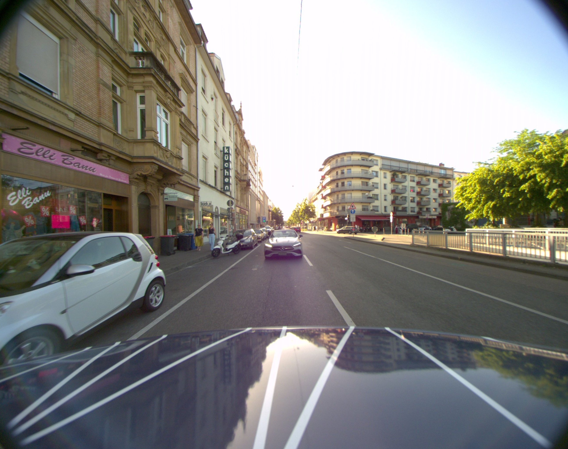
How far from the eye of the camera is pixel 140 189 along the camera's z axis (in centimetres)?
937

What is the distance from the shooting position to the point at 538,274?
615 cm

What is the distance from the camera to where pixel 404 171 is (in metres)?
51.0

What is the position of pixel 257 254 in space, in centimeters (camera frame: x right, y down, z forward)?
(-172, 171, 1245)

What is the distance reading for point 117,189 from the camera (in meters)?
8.02

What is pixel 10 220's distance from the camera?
5.36 meters

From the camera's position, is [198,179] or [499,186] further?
[499,186]

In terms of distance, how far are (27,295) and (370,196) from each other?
49.4m

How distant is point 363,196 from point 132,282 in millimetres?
48968

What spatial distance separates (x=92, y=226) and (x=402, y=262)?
42.8 ft

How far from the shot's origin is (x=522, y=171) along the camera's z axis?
15.4 meters

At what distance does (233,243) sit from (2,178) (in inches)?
323

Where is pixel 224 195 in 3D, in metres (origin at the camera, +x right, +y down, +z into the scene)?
(-6.77, -3.49, 22.08)

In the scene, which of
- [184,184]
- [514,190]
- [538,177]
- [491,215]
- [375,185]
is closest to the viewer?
[184,184]

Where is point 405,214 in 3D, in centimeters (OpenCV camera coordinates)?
(3095, -303, 5138)

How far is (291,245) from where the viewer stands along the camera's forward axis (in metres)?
9.32

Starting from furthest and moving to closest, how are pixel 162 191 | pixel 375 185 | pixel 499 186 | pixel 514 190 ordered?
pixel 375 185
pixel 499 186
pixel 514 190
pixel 162 191

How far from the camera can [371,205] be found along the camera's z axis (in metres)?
47.5

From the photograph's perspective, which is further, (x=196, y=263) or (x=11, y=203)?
(x=196, y=263)

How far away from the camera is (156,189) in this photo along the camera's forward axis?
10.5 meters

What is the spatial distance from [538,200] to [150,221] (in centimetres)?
2588

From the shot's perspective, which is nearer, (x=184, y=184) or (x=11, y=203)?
(x=11, y=203)

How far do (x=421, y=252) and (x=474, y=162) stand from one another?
1305 inches
